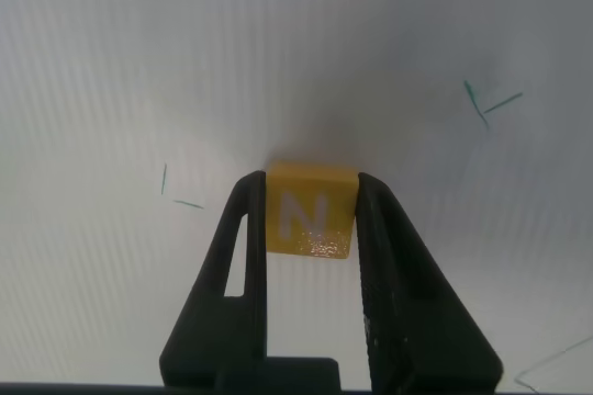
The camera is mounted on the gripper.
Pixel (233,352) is 0.074 m above the work surface.
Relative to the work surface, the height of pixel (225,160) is 0.000 m.
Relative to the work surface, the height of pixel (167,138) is 0.000 m.
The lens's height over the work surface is 0.126 m.
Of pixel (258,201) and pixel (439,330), pixel (439,330) is higher.
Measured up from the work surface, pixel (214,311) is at 0.065 m.
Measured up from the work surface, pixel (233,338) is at 0.071 m.
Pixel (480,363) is 0.073 m above the work surface.
